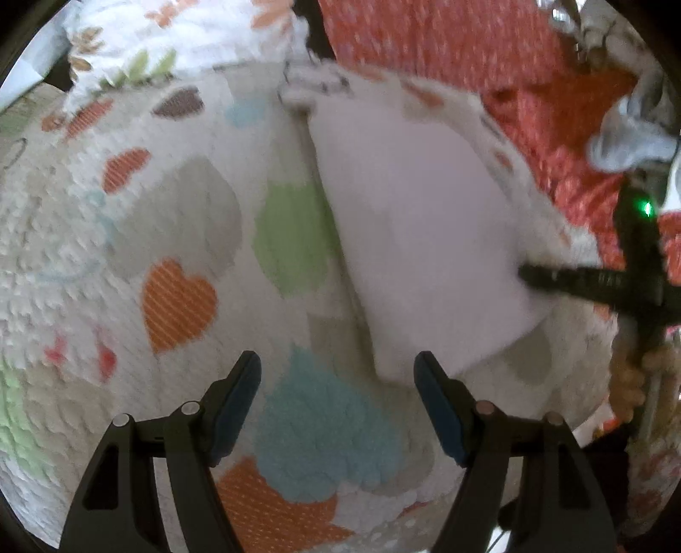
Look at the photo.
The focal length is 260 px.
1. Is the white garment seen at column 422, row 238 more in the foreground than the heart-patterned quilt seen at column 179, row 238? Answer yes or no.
no
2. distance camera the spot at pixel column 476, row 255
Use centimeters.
20.5 cm
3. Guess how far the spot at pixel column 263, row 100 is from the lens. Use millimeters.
247 mm
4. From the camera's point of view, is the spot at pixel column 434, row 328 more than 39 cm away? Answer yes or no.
no
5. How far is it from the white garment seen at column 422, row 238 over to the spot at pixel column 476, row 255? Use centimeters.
5.8 cm
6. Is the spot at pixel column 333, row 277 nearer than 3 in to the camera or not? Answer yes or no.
no
